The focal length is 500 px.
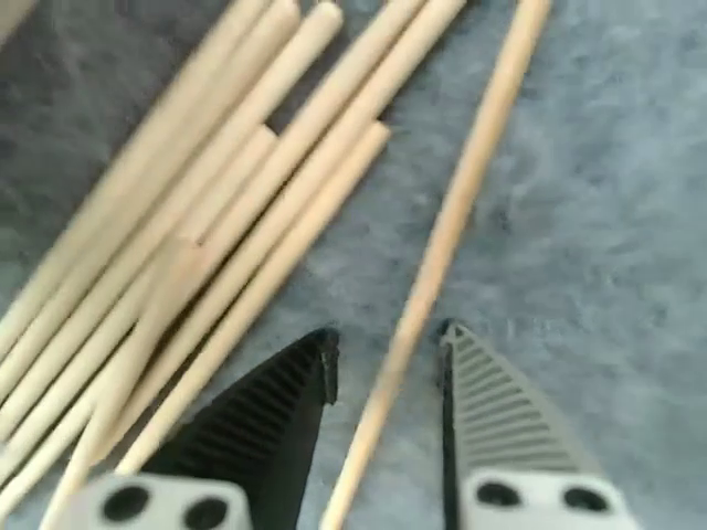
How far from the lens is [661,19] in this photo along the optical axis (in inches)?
3.49

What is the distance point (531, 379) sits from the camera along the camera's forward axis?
0.122 meters

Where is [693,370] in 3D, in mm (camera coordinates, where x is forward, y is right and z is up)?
(119, 81, -25)

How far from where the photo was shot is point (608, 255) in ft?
0.353

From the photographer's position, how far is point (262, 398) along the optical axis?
102mm

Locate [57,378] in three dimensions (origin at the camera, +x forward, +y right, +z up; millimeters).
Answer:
(127, -75, -29)

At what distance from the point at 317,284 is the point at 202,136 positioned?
40 mm

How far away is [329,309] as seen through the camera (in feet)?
0.386

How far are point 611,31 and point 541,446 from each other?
7.5 centimetres

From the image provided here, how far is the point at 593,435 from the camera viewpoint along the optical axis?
0.129 metres

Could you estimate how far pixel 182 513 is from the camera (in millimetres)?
71

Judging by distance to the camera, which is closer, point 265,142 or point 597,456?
point 265,142

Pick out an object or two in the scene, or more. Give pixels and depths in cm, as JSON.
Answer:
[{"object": "single chopstick", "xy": [470, 203], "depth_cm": 10.4}]

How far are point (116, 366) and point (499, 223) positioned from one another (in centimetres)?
9.6

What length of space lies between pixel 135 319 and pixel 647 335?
4.68 inches

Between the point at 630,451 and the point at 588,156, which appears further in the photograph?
the point at 630,451

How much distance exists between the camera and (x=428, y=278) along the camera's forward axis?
0.110m
